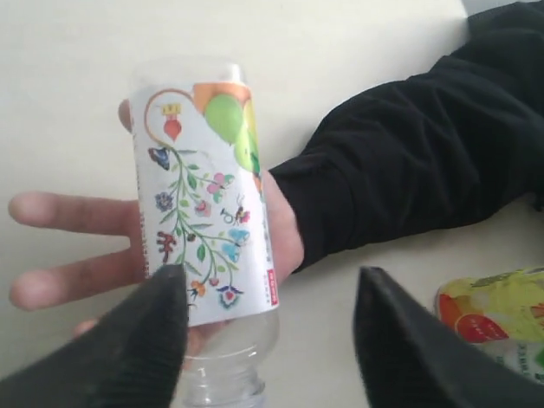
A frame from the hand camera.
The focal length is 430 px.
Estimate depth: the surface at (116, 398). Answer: 69 mm
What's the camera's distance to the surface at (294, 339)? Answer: 322 mm
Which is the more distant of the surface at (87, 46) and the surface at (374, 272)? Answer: the surface at (87, 46)
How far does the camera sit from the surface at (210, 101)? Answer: 154 mm
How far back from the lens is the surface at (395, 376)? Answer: 90 mm
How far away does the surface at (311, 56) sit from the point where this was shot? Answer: 411 mm
